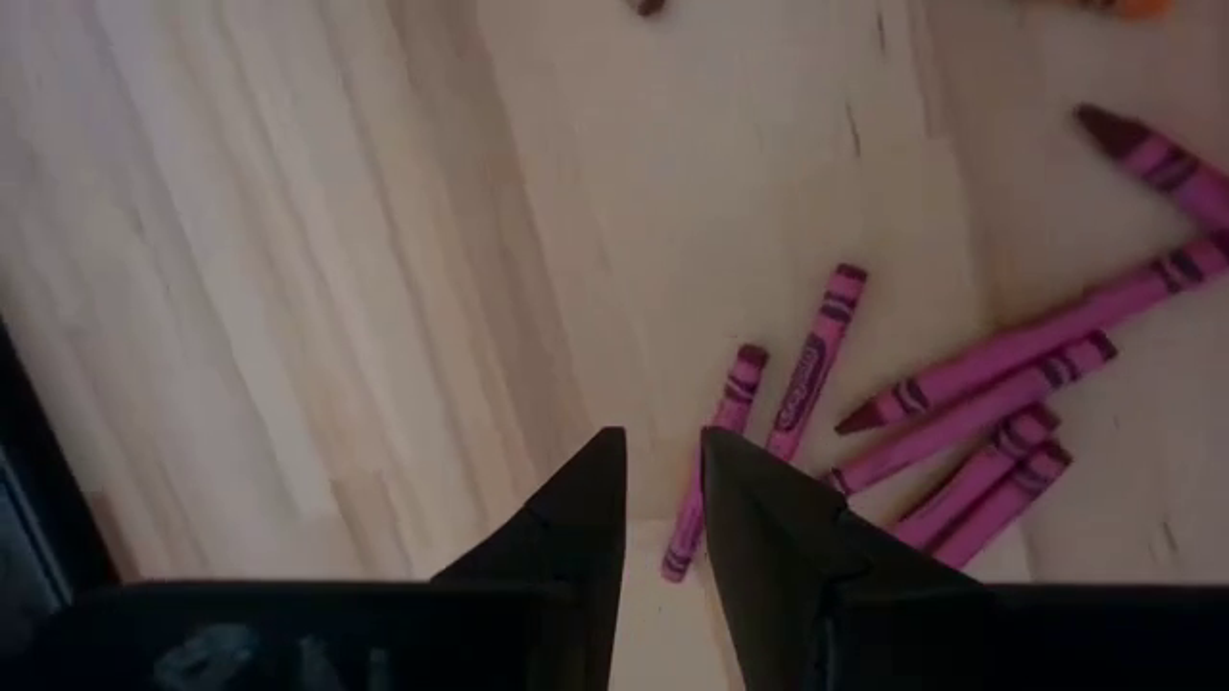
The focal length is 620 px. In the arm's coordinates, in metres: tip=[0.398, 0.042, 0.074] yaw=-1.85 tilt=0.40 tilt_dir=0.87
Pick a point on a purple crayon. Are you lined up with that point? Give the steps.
Purple crayon: pixel (744, 375)
Spot straight below the gripper: (745, 376)
Offset right in the picture ≈ 0.000 m
Offset up in the picture ≈ 0.000 m
Picture right, in the arm's axes = (cos(yaw), sin(yaw)) = (cos(-1.85), sin(-1.85)) = (-0.276, -0.961)
Picture up, in the arm's axes = (-sin(yaw), cos(yaw)) = (0.961, -0.276)
Move = offset right × picture right + offset up × picture up = 0.000 × (-0.276, -0.961) + 0.000 × (0.961, -0.276) = (0.000, 0.000) m
New position = tip + move = (0.398, 0.042) + (0.000, 0.000) = (0.398, 0.042) m
Distance to move = √(0.000² + 0.000²) = 0.000 m
Lined up (within 0.02 m)? 0.000 < 0.02, so yes
